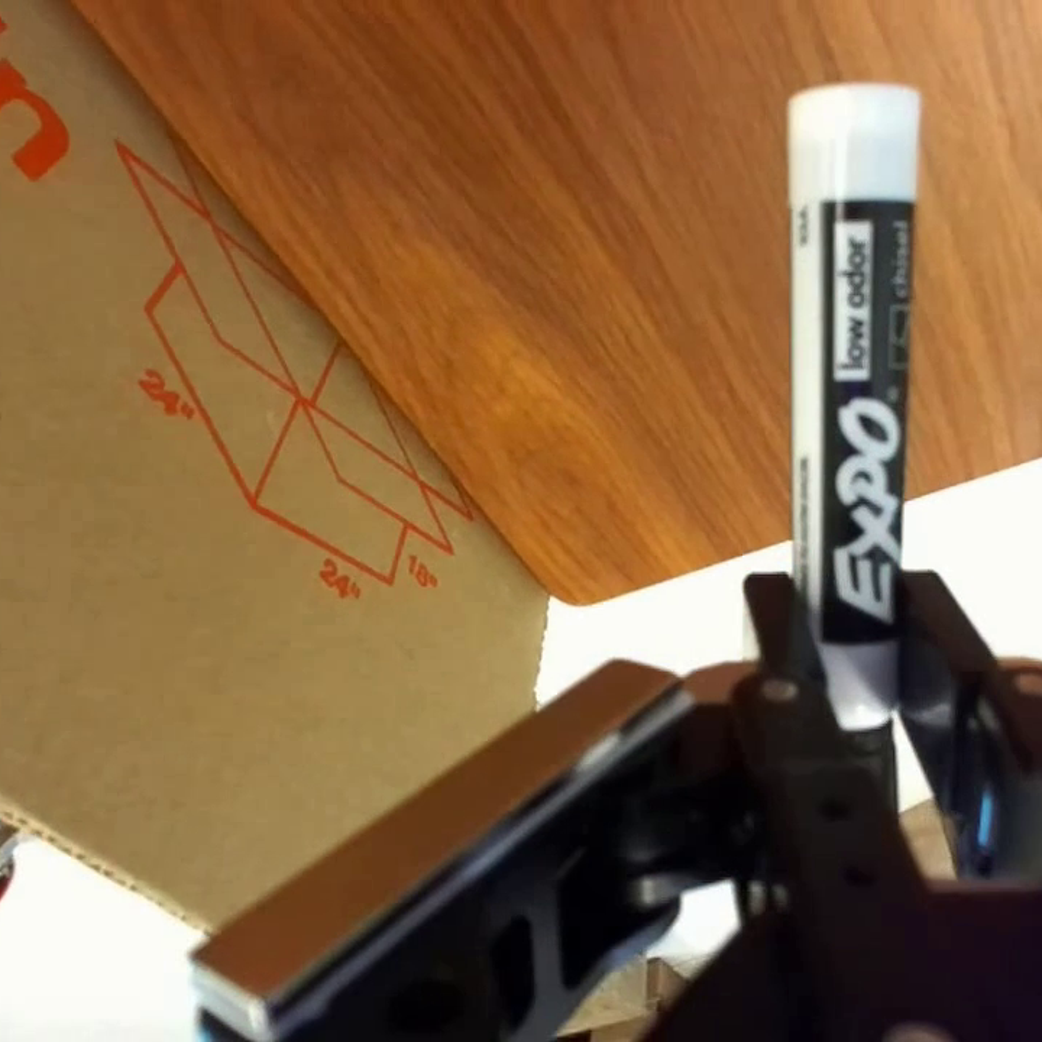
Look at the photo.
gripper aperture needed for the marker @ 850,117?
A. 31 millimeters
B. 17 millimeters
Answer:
B
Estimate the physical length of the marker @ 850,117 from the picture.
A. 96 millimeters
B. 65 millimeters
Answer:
A
